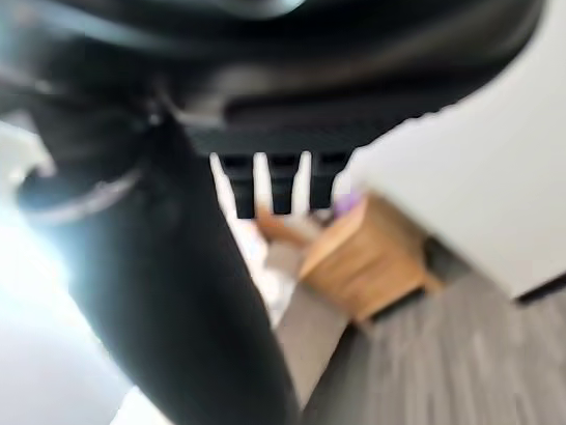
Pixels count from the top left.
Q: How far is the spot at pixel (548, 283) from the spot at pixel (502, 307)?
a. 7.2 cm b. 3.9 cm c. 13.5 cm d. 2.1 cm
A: c.
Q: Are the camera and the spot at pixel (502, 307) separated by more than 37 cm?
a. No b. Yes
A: b.
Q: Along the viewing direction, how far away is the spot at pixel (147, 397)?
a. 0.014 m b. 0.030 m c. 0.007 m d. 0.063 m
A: d.
